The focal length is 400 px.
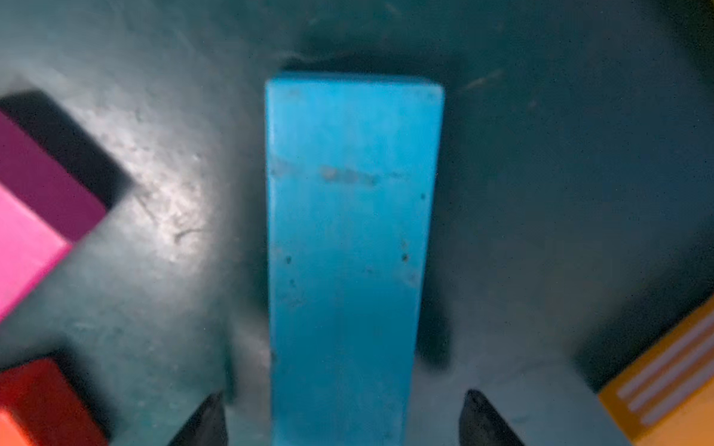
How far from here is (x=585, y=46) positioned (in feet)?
0.267

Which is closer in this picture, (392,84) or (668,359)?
(392,84)

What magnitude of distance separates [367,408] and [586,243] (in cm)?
6.1

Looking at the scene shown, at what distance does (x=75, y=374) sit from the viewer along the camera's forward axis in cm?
9.4

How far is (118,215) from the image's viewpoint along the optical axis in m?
0.082

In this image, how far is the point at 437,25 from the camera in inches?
3.03

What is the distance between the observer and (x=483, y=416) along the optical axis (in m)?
0.088

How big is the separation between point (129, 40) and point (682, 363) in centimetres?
13.6

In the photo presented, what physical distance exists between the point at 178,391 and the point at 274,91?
0.076 metres

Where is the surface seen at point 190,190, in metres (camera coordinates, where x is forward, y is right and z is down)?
(0.082, -0.035, -0.007)

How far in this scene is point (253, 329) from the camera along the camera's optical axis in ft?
0.313

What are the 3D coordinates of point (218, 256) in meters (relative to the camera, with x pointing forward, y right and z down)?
(0.088, -0.031, 0.007)

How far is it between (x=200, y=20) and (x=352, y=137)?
3.6cm

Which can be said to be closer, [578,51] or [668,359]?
[578,51]

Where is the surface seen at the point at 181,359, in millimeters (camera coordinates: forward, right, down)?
(96, -43, 31)

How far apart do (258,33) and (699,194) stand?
0.337 ft

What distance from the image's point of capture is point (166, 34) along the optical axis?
72 mm

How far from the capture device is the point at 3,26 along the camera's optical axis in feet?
0.222

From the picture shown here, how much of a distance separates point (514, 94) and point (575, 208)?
29mm

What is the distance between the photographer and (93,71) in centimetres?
7.2
